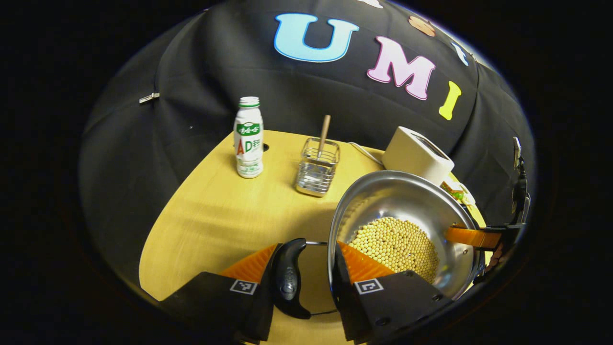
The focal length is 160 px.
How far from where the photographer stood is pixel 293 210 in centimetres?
29.6

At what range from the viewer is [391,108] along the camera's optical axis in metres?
0.59

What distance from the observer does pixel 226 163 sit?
0.36m

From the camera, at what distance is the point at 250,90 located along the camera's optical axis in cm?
49.3

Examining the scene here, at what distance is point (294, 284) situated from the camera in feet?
0.24

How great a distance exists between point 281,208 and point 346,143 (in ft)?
1.43

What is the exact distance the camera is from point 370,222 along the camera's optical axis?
0.21m

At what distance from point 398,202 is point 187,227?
36.7cm

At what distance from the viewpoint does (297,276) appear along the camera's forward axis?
84 millimetres

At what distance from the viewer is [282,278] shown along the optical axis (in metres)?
0.08

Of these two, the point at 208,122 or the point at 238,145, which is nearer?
the point at 238,145

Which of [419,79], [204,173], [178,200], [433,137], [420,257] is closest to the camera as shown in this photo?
[420,257]

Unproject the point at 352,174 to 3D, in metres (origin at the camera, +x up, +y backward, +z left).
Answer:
(0.006, -0.442, -0.125)

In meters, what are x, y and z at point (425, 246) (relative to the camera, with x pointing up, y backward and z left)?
(-0.139, -0.186, -0.202)

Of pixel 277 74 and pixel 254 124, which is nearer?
pixel 254 124

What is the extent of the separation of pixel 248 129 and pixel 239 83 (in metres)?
0.41

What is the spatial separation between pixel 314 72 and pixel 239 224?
625mm

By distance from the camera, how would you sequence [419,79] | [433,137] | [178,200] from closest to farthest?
[178,200], [419,79], [433,137]

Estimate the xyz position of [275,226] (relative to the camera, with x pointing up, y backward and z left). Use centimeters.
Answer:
(-10.1, -25.5, 6.1)

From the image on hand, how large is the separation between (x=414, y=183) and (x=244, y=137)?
12.25 inches

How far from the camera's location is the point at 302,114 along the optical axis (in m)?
0.62

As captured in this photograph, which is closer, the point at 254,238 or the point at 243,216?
the point at 254,238

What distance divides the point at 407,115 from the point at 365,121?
24.0cm
